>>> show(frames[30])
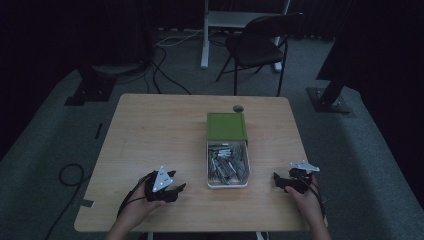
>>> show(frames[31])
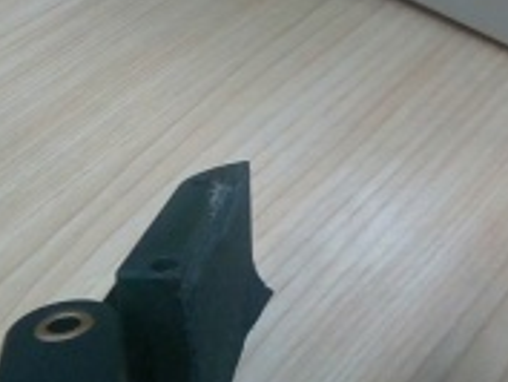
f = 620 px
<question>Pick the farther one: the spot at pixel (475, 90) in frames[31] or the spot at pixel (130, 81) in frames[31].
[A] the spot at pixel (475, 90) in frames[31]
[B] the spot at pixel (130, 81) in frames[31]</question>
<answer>B</answer>
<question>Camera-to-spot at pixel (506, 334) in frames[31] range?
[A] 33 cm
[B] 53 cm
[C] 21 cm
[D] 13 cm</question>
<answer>D</answer>
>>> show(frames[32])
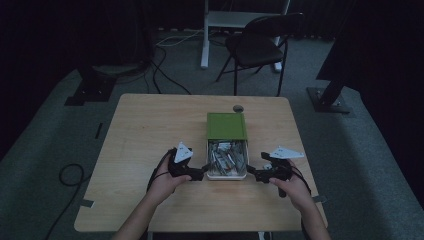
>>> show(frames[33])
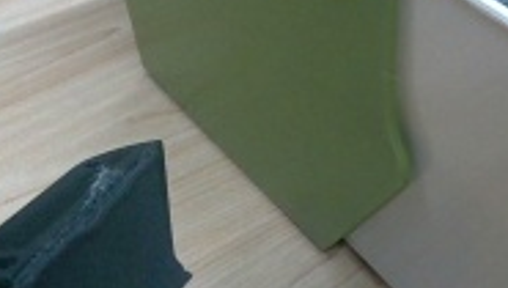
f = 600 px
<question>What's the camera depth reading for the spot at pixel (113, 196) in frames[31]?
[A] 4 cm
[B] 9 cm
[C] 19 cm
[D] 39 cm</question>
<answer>C</answer>
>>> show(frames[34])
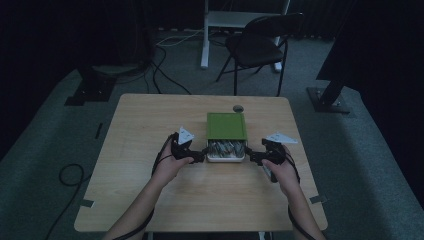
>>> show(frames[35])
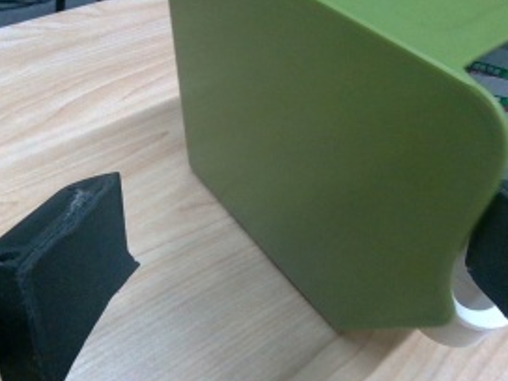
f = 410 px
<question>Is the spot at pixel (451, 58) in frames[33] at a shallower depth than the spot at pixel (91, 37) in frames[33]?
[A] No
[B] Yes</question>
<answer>B</answer>
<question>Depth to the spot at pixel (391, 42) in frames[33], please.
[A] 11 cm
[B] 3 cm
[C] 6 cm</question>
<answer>A</answer>
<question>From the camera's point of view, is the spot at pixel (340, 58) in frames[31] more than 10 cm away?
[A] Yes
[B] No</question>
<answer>A</answer>
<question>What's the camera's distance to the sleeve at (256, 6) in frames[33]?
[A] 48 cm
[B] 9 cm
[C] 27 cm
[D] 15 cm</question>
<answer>D</answer>
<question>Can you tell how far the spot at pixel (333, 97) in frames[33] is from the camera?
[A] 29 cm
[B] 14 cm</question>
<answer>B</answer>
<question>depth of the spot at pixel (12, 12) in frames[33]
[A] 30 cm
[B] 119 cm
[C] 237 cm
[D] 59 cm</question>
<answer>A</answer>
